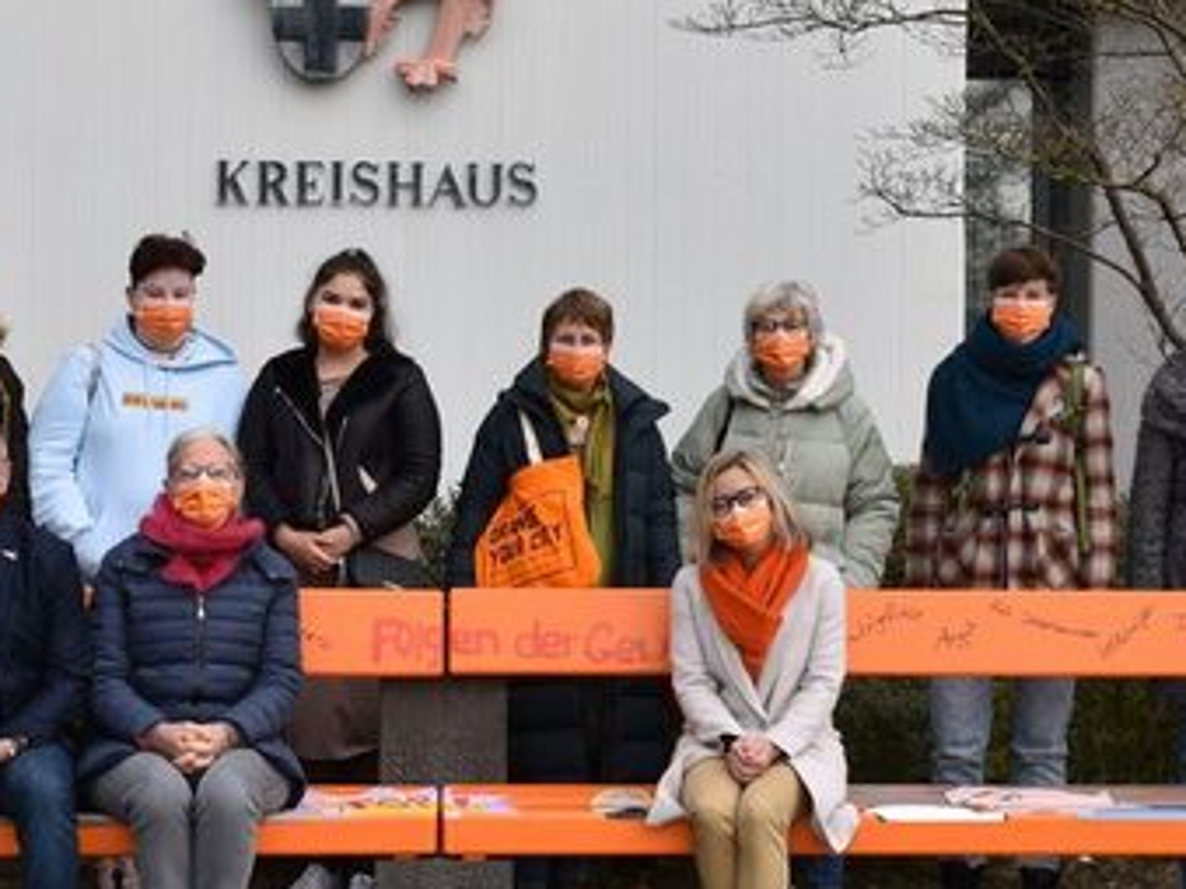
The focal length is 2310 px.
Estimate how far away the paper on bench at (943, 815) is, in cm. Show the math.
Edges: (865, 813), (1005, 814)
Real size ≈ 32.2 cm
Size in the image = √((1005 − 865)² + (814 − 813)²) = 140 px
Depth = focal length × real size / size in the image = 2310 × 32.2 / 140 = 531.3 cm
